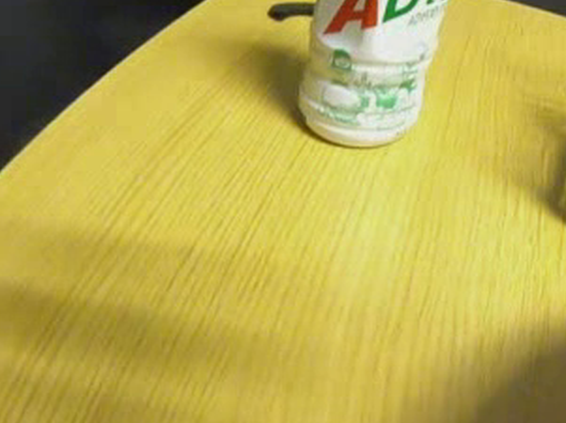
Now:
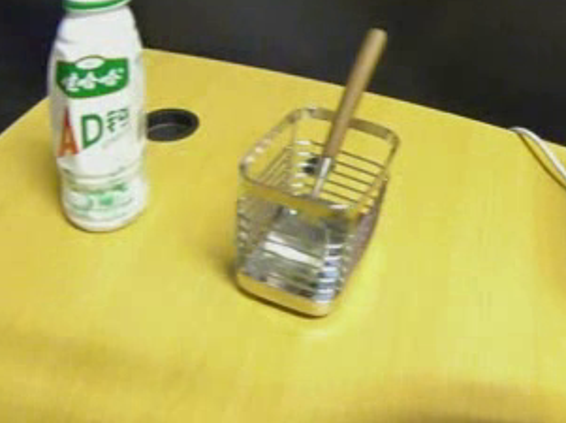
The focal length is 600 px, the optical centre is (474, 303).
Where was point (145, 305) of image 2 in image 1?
[472, 250]
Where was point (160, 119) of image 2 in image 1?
hidden
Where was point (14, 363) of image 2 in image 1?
[288, 339]
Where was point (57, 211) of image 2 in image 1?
[285, 122]
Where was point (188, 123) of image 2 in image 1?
hidden
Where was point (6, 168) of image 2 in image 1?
[183, 69]
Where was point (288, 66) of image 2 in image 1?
out of view
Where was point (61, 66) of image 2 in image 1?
out of view
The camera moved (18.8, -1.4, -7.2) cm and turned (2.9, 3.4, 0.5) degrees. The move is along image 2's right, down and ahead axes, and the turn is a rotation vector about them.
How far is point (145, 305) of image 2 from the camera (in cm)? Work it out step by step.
Match in image 1: (472, 250)
Lens distortion: too large to triangulate
Estimated depth: about 33.6 cm
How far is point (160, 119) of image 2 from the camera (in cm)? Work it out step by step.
Match in image 1: hidden, so can't triangulate
Estimated depth: about 47.1 cm
